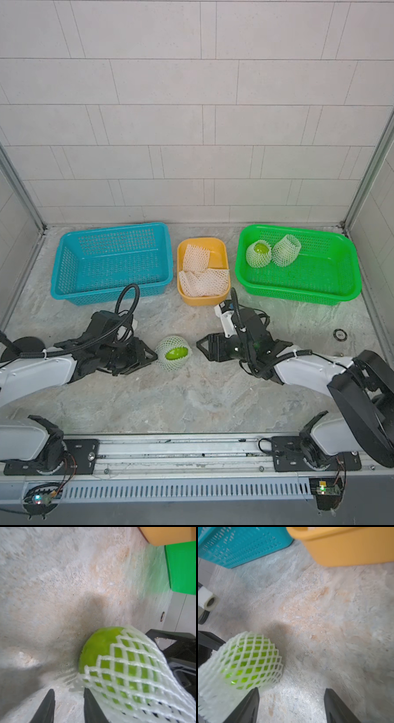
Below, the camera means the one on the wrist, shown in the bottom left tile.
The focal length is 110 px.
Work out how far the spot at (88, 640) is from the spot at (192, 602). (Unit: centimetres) 67.4cm
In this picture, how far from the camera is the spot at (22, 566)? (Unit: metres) 0.058m
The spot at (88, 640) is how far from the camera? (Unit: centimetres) 11.7cm
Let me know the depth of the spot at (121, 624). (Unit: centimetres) 20.1cm
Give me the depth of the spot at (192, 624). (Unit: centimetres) 63.1cm
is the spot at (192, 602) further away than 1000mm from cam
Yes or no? No
